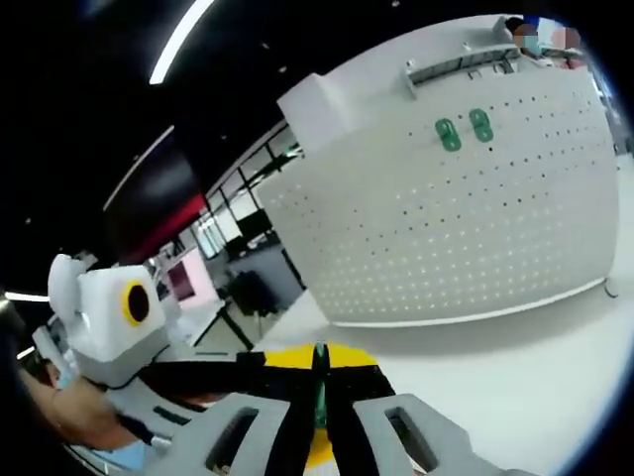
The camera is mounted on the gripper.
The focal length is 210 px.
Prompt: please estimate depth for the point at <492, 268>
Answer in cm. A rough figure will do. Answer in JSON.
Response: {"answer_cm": 25}

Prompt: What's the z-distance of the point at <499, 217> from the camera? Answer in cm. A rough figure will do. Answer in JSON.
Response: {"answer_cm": 21}

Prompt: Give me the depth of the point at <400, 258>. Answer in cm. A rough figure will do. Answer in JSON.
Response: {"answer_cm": 33}

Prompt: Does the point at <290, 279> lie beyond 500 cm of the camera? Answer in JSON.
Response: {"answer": false}

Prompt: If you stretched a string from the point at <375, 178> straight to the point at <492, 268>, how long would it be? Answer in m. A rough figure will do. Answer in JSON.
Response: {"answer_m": 0.24}

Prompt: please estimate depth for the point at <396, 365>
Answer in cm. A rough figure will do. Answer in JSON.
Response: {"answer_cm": 31}

